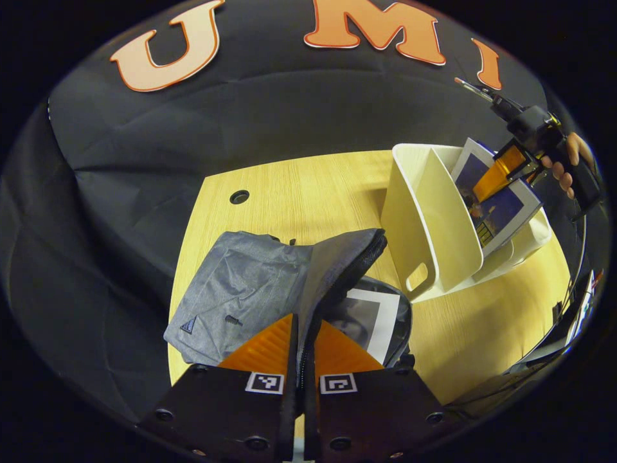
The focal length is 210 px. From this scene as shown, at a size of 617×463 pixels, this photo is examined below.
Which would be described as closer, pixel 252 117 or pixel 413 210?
pixel 413 210

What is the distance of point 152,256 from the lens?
64.9 centimetres

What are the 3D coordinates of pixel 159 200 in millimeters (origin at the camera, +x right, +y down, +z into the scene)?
(-556, -135, 614)

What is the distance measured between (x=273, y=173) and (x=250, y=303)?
16.52 inches

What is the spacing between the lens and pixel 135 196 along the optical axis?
1.798ft

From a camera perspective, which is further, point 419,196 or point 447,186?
point 419,196

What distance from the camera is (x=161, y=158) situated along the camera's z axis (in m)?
0.46

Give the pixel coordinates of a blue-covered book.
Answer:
[499,206]

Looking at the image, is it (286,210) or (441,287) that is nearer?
(441,287)

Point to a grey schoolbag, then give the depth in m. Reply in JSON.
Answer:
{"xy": [239, 289], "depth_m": 0.335}

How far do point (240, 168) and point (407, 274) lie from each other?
55.7 centimetres

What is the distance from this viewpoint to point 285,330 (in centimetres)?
11.4

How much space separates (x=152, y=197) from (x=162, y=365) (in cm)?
64.1

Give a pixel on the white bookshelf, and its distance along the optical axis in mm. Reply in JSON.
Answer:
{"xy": [435, 218], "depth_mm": 341}

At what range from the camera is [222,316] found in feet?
0.98

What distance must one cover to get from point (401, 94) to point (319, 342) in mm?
613

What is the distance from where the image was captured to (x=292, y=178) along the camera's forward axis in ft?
1.80

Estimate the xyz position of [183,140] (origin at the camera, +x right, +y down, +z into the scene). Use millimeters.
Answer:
(-339, -288, 436)

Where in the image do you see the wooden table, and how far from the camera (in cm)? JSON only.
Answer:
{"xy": [300, 193], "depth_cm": 51.2}

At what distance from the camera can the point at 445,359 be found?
0.24 m

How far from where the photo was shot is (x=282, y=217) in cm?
47.0
